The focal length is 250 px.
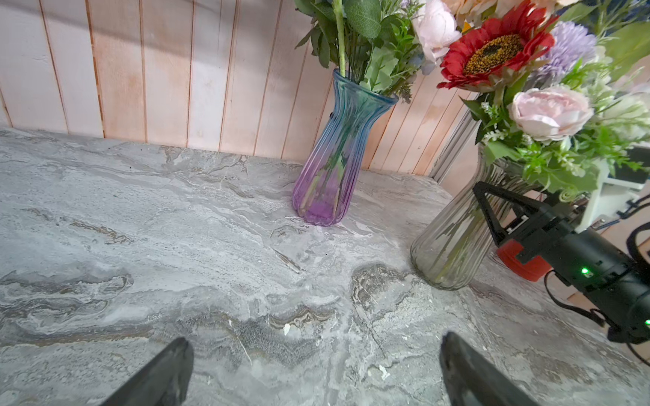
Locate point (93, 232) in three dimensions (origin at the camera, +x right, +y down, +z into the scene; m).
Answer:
(-0.271, 0.032, 0.285)

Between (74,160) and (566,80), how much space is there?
0.61m

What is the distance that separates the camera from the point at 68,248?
0.853ft

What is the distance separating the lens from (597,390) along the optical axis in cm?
37.7

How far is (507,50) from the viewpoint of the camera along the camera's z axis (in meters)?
0.23

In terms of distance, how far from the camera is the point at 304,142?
1.994ft

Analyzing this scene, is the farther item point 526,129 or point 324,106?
point 324,106

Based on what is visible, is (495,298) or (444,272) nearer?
(444,272)

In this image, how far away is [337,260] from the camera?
1.262ft

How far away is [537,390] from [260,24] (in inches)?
26.20

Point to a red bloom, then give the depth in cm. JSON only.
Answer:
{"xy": [495, 47], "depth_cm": 24.1}

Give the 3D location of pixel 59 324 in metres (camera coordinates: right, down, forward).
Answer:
(-0.232, 0.099, 0.211)

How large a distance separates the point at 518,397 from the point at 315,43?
37.6 centimetres

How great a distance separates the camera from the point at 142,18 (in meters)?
0.38

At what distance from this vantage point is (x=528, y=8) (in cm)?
22.0

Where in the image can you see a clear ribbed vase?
(450, 241)

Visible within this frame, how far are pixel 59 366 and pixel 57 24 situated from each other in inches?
16.96

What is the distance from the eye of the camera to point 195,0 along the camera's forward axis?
1.296 ft

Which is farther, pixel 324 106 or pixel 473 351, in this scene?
pixel 324 106
